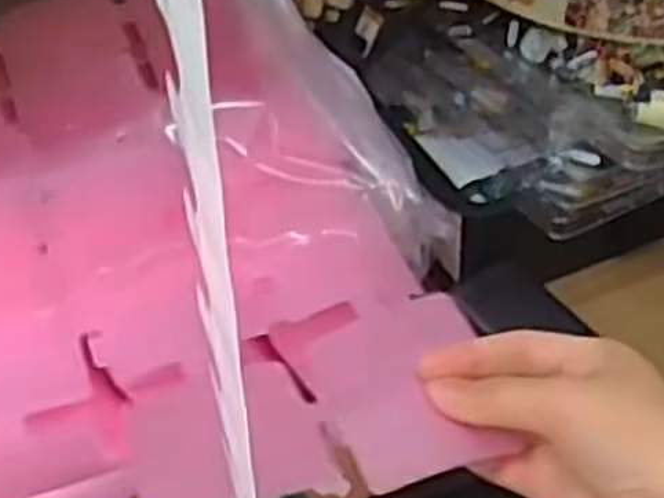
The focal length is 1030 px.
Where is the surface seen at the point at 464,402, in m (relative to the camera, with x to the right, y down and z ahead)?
(0.055, 0.063, 0.426)

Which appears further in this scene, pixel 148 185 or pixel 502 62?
pixel 502 62

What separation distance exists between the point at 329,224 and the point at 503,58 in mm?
183

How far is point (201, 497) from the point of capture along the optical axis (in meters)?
0.441

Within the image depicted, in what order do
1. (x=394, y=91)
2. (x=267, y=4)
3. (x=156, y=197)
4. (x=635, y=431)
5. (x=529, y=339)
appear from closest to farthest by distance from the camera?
1. (x=635, y=431)
2. (x=529, y=339)
3. (x=156, y=197)
4. (x=267, y=4)
5. (x=394, y=91)

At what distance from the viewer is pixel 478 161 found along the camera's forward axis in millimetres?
626

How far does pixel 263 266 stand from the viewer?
1.675 feet

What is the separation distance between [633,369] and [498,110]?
0.253 meters

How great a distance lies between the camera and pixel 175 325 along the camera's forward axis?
0.488 m

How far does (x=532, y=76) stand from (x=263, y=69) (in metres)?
0.160

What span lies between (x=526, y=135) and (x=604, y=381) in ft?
0.779

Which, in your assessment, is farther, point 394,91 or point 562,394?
point 394,91

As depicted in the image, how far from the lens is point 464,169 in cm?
62.6

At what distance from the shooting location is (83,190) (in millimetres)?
558

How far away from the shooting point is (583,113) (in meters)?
0.591

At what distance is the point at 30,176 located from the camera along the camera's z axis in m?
0.567

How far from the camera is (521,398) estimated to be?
0.409 metres

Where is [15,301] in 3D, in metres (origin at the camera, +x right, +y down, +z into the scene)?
(-0.151, 0.025, 0.513)

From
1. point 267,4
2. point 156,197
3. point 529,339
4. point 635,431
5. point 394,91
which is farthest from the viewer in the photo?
point 394,91

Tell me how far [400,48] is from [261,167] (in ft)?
0.588

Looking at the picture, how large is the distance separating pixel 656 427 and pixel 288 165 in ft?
0.807

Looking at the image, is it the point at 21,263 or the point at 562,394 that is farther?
the point at 21,263

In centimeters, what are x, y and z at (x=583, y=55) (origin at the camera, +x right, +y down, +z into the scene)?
(14.5, -11.1, 57.9)
